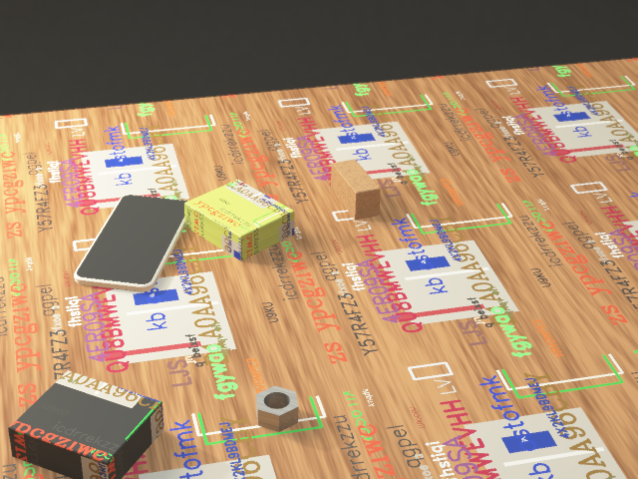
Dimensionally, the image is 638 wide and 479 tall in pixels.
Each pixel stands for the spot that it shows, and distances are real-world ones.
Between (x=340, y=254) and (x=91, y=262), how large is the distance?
235 mm

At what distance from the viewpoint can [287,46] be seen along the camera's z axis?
3521mm

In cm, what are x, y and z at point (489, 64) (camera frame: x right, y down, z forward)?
(46.2, -47.3, 344.4)

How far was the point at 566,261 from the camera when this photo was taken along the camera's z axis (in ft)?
3.994

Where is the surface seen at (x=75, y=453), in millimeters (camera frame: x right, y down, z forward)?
(-179, 157, 938)

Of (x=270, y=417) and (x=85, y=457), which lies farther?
(x=270, y=417)

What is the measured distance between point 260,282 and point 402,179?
24.3 centimetres

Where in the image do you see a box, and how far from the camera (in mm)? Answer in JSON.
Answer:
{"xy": [355, 189], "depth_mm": 1263}

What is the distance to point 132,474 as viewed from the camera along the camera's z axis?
96.0cm

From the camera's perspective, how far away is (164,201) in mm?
1284

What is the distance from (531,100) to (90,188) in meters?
0.537

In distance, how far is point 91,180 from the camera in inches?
52.51

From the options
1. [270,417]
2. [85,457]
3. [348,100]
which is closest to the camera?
[85,457]

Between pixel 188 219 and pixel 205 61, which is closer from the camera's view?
pixel 188 219

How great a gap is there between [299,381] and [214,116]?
0.492m

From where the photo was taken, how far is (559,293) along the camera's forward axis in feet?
3.845

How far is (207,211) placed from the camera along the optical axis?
1.230m

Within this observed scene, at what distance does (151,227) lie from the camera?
4.075 feet
